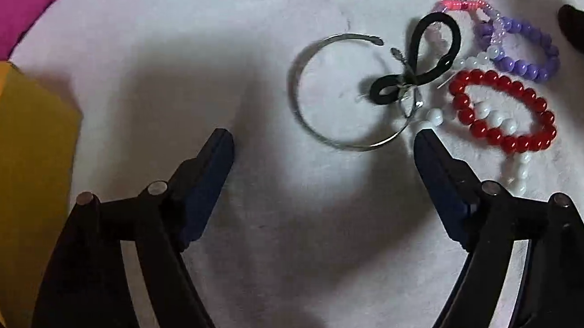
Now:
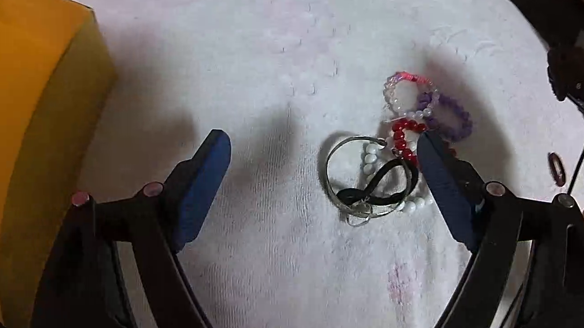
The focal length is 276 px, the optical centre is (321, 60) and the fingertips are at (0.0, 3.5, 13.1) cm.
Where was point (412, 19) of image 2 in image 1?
out of view
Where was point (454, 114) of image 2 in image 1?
[530, 44]
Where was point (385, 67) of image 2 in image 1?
out of view
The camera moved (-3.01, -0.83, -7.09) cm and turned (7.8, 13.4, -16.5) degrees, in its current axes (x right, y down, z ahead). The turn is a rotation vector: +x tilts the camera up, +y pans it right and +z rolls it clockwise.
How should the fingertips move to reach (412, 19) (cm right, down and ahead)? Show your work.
Match in image 1: out of view, so can't triangulate
Depth by eye ~ 33.5 cm
Right of the camera ~ 11.6 cm
Down from the camera ~ -5.2 cm
From the fingertips = (right, down, depth) - fingertips = (11.6, -5.2, 33.5) - (0.0, 3.5, 13.1) = (11.6, -8.7, 20.4) cm
Would closing now pinch that exact spot? no
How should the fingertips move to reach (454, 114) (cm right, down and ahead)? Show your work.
Match in image 1: (530, 44)
Lens distortion: too large to triangulate
Depth by eye ~ 25.2 cm
Right of the camera ~ 13.4 cm
Down from the camera ~ 5.5 cm
From the fingertips = (right, down, depth) - fingertips = (13.4, 5.5, 25.2) - (0.0, 3.5, 13.1) = (13.4, 2.0, 12.1) cm
Would closing now pinch that exact spot? no
